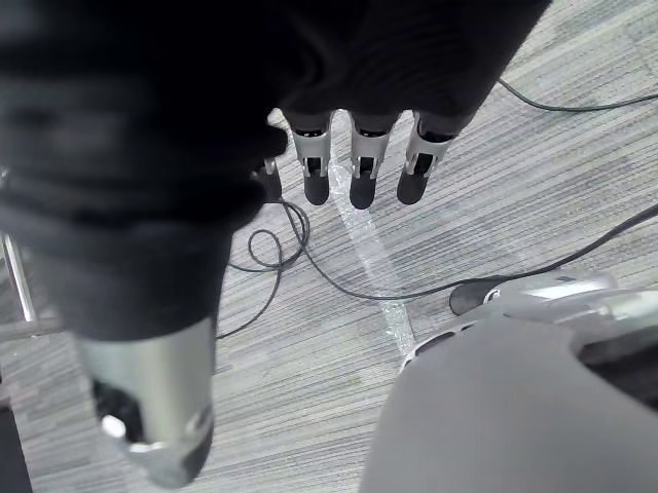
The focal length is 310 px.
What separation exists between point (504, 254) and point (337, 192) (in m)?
0.324

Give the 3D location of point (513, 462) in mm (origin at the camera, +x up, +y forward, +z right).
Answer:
(-75, 112, 70)

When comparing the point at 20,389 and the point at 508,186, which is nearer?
the point at 508,186

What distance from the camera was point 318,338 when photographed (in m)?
0.656

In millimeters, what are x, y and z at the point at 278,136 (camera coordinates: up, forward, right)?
(24, 61, -8)

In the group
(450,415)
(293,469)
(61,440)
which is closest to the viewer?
(450,415)

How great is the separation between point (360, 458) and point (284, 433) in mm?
172

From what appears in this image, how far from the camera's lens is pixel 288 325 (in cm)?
68.1

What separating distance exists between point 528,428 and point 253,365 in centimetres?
66.2

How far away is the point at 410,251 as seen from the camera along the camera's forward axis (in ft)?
1.918

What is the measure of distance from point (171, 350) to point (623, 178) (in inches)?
26.03

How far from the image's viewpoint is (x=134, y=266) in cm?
5.1

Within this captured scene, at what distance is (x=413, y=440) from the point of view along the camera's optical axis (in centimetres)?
15.3

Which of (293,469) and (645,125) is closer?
(645,125)

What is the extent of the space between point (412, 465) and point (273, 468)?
0.691m

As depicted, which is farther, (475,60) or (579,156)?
(579,156)

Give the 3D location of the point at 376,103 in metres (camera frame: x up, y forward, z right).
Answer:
(0.040, 0.081, 0.015)

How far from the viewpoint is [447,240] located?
0.560 m

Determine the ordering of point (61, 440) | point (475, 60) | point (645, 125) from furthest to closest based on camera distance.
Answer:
point (61, 440), point (645, 125), point (475, 60)

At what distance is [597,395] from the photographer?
0.122m

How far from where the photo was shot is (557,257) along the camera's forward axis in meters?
0.504

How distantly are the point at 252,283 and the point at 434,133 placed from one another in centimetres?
63.4

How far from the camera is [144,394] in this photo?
61mm
